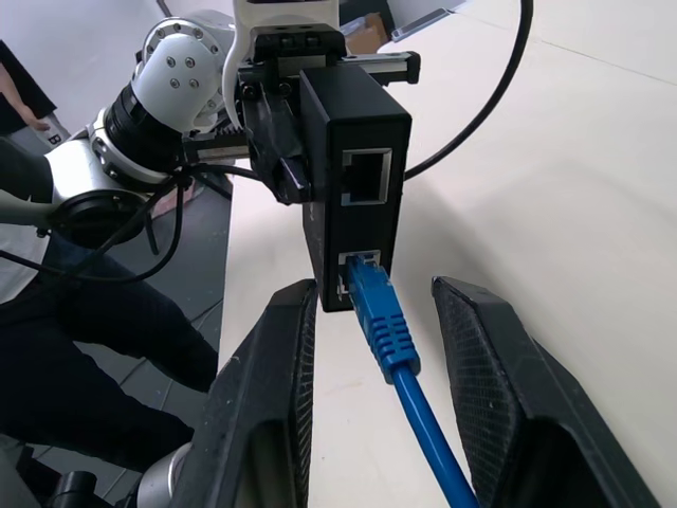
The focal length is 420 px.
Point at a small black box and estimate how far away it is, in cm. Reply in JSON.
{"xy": [353, 192], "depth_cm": 10.8}
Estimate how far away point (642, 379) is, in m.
0.179
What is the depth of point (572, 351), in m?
0.200
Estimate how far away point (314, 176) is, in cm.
11.4
